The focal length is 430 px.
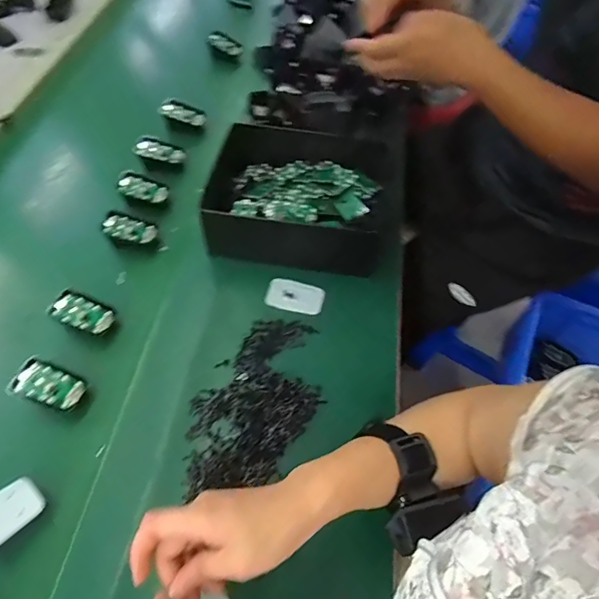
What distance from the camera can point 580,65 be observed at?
0.633m

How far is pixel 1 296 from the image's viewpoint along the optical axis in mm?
584

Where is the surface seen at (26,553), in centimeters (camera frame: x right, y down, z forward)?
(-26.2, 24.3, 41.2)

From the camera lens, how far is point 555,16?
24.73 inches

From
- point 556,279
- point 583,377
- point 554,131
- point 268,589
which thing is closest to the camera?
point 583,377

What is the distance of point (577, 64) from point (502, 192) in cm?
20.1

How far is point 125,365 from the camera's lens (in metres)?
0.521

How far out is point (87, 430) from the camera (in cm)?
48.2

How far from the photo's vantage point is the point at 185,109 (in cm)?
72.3

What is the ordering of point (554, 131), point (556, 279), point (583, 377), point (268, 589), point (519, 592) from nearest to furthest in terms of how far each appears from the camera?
point (519, 592) → point (583, 377) → point (268, 589) → point (554, 131) → point (556, 279)

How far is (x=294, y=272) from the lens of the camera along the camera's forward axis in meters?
0.573

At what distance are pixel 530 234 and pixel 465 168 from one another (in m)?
0.150

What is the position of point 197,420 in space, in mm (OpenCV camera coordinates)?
(-110, 131, 463)

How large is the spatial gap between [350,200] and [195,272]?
0.791ft

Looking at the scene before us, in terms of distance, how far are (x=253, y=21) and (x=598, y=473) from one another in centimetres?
108.6

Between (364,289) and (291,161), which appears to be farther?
(291,161)

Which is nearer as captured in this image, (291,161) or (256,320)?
(256,320)

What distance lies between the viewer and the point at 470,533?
25.8cm

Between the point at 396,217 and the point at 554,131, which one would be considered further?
the point at 396,217

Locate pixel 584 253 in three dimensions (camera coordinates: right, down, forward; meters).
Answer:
(0.443, -0.072, 0.674)

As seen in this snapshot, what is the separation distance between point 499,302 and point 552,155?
0.261 meters

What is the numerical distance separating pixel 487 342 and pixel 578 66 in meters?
0.707

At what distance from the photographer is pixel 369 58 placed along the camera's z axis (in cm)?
56.9
